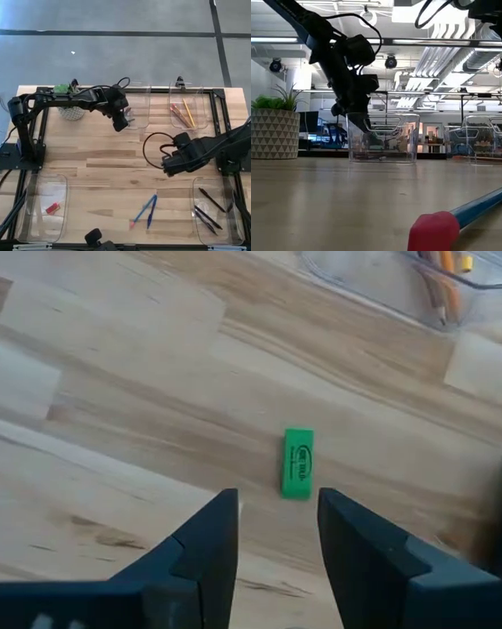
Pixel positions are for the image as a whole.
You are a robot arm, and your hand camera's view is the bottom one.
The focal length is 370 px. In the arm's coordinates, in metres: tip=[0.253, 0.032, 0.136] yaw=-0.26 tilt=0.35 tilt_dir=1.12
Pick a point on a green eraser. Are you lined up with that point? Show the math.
Green eraser: pixel (298, 463)
Spot straight below the gripper: (248, 464)
Offset right in the image ≈ 0.034 m
Offset up in the image ≈ 0.001 m
Image right, in the arm's axes = (cos(yaw), sin(yaw)) = (cos(-0.26), sin(-0.26)) = (0.966, -0.257)
Image up, in the arm's axes = (-sin(yaw), cos(yaw)) = (0.257, 0.966)
Move = offset right × image right + offset up × image up = 0.034 × (0.966, -0.257) + 0.001 × (0.257, 0.966) = (0.033, -0.008) m
Goal = tip + move = (0.253, 0.032) + (0.033, -0.008) = (0.286, 0.024) m
Length of the move = √(0.033² + (-0.008)²) = 0.034 m
Lined up (within 0.02 m)? 0.034 ≥ 0.02, so no
